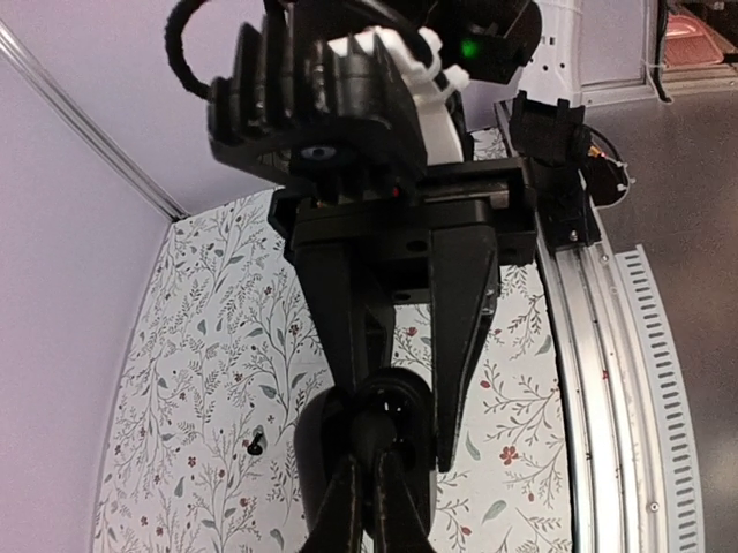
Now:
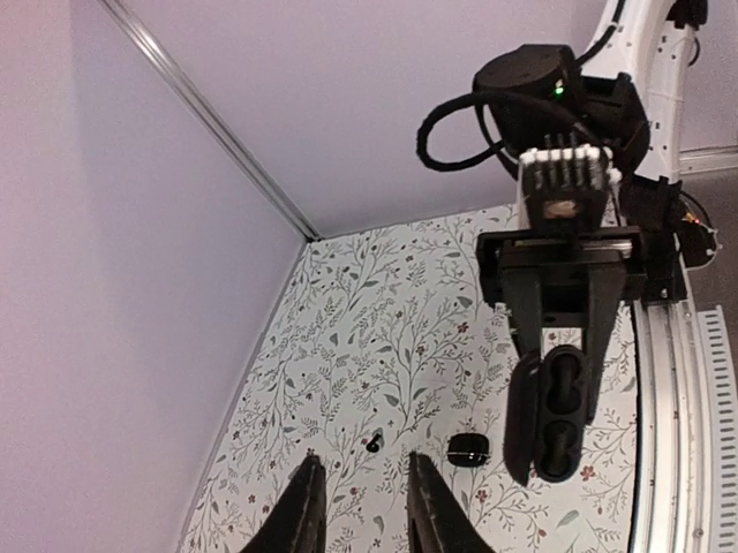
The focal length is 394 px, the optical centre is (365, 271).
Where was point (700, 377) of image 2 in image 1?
[629, 327]
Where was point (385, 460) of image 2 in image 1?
[271, 463]
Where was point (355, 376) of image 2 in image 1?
[227, 367]
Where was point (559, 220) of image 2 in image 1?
moved
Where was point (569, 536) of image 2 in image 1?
[499, 531]
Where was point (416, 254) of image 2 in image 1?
hidden
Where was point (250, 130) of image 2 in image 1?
[98, 104]
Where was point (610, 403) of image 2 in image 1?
[524, 370]
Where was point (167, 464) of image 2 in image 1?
[54, 494]
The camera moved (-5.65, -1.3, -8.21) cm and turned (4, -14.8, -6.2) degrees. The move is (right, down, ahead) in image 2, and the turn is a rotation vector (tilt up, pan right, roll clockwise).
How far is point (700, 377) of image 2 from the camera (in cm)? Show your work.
Same point in image 1: (629, 327)
Lens distortion: too large to triangulate
Depth by eye: about 34.4 cm
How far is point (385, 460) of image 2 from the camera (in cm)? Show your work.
Same point in image 1: (271, 463)
Lens distortion: too large to triangulate
Depth by eye: about 51.2 cm
